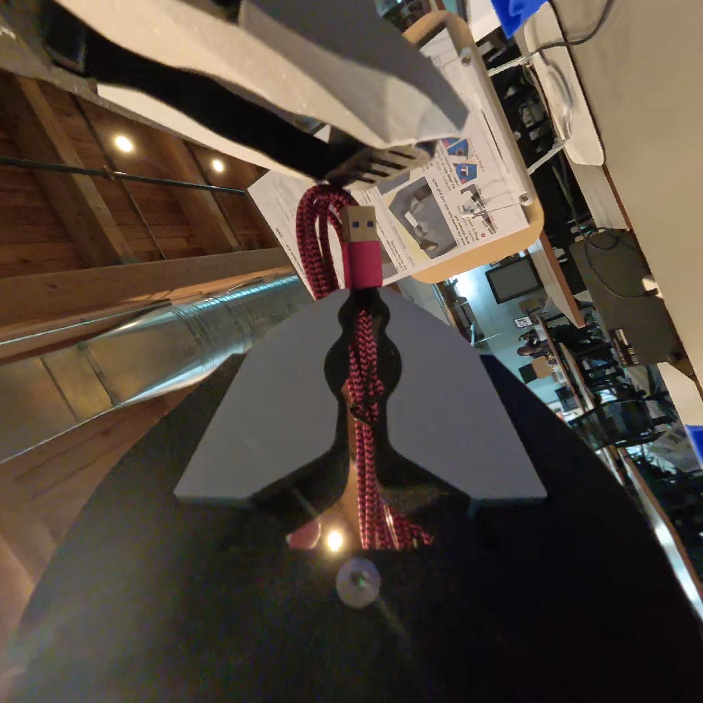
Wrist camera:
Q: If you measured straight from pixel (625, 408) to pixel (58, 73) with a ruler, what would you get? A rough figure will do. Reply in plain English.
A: The distance of pixel (625, 408) from pixel (58, 73) is about 434cm.
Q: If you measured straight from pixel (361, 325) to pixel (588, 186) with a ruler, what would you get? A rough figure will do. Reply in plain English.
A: The distance of pixel (361, 325) from pixel (588, 186) is about 67cm.
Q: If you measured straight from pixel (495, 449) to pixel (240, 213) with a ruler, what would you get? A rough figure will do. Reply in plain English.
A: The distance of pixel (495, 449) from pixel (240, 213) is about 506cm.
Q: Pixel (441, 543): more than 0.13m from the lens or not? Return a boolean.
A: false
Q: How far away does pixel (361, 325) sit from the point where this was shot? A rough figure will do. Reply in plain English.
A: Relative to the camera, pixel (361, 325) sits at a depth of 14cm.
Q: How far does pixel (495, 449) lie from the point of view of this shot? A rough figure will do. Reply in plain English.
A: Pixel (495, 449) lies at roughly 7cm from the camera.
